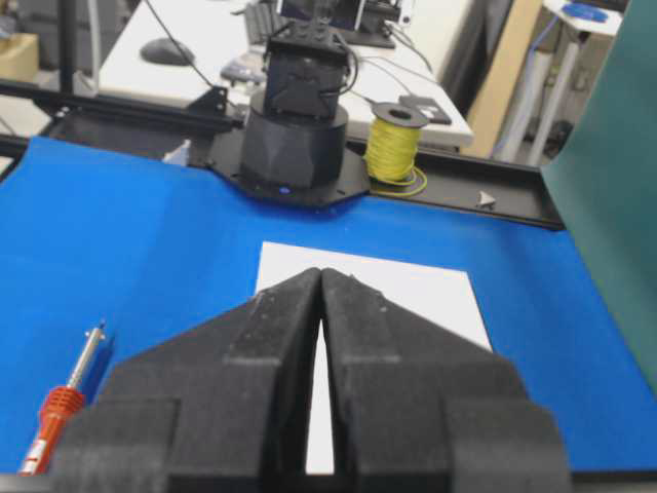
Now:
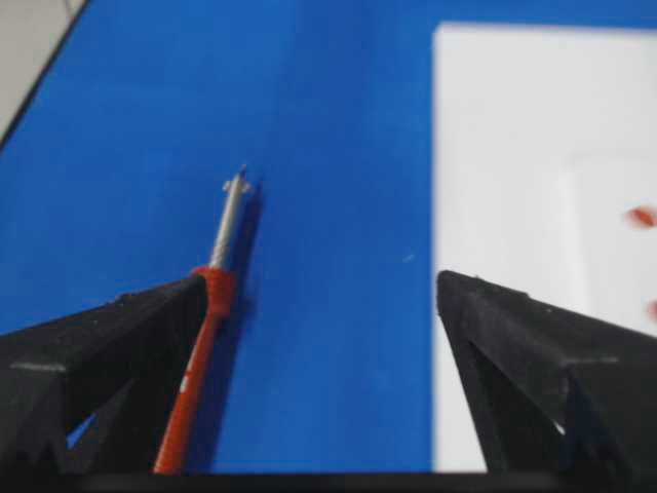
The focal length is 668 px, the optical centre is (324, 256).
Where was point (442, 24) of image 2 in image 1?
[266, 244]
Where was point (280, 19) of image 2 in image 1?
[145, 225]
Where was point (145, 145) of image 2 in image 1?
[23, 299]
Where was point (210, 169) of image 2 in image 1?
[75, 322]
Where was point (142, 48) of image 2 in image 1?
[30, 230]
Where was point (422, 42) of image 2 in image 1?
[250, 254]
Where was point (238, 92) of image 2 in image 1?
[105, 271]
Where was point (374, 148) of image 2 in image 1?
[205, 321]
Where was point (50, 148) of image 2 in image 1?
out of view
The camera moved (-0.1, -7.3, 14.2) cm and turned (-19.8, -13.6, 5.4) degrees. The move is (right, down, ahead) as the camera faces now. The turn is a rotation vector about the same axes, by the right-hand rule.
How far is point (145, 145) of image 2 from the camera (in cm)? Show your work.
Same point in image 1: (23, 299)
Lens distortion: small
With the camera's turn undone = (23, 299) rotated by (19.8, 13.6, -5.4) degrees = (188, 88)
Disparity in y = 88 - 145 = -57 px
Pixels from centre = 88 - 256 = -168 px
Depth = (focal length * move down - pixels from centre * move ahead) / disparity = (668 * (-7.3) - (-168) * 14.2) / (-57) = (-4876.4 - (-2385.6)) / (-57) = -2490.8 / (-57) = 43.7 cm
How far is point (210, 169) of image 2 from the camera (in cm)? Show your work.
Same point in image 1: (75, 322)
Lens distortion: small
With the camera's turn undone = (75, 322) rotated by (19.8, 13.6, -5.4) degrees = (238, 105)
Disparity in y = 105 - 169 = -64 px
Pixels from centre = 105 - 256 = -151 px
Depth = (focal length * move down - pixels from centre * move ahead) / disparity = (668 * (-7.3) - (-151) * 14.2) / (-64) = (-4876.4 - (-2144.2)) / (-64) = -2732.2 / (-64) = 42.7 cm
